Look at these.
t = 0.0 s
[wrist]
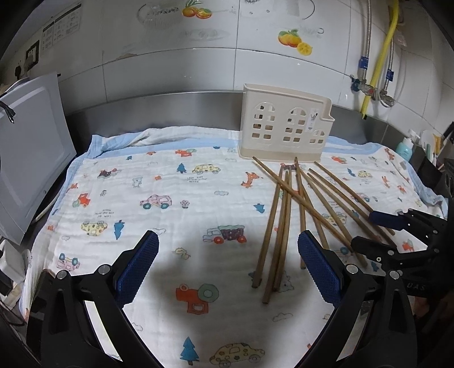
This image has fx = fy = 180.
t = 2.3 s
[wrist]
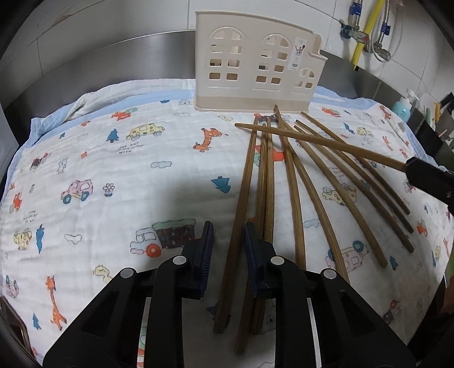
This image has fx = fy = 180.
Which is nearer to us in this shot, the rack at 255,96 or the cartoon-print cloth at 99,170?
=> the cartoon-print cloth
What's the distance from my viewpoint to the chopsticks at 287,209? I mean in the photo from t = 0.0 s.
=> around 24.8 cm
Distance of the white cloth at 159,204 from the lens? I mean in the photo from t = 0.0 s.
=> around 24.5 cm
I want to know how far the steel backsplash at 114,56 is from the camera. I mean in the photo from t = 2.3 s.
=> around 19.1 cm
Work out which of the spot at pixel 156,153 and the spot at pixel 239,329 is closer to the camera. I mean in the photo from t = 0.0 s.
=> the spot at pixel 239,329
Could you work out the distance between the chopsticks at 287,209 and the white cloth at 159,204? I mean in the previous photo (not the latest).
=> around 19.0 cm
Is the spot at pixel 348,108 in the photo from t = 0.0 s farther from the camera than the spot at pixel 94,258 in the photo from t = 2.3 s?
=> yes
